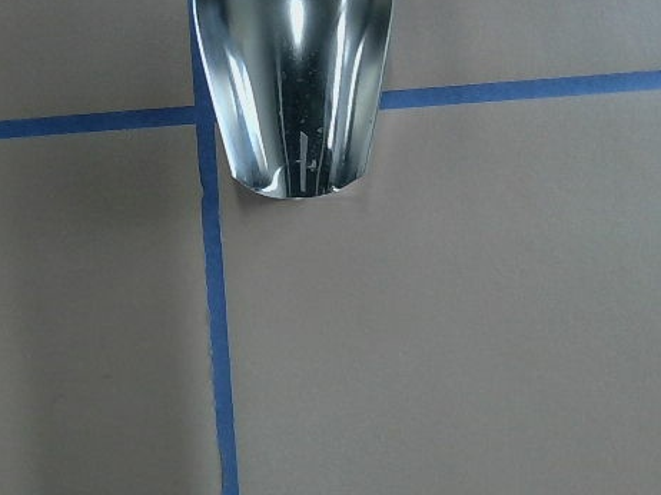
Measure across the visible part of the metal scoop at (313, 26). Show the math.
Actual size ≈ 9.4 cm
Edge pixels: (196, 26), (389, 26)
Size in the image = 389 − 196 = 193 px
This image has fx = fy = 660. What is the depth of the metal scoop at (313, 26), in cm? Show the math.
Distance from the camera = focal length × actual size ÷ size in the image = 660 × 9.4 ÷ 193 = 32.1 cm
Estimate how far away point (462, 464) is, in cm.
35.4
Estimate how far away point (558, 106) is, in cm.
35.4
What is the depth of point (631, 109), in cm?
35.3
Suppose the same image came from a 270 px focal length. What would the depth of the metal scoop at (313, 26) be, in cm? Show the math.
Distance from the camera = focal length × actual size ÷ size in the image = 270 × 9.4 ÷ 193 = 13.2 cm
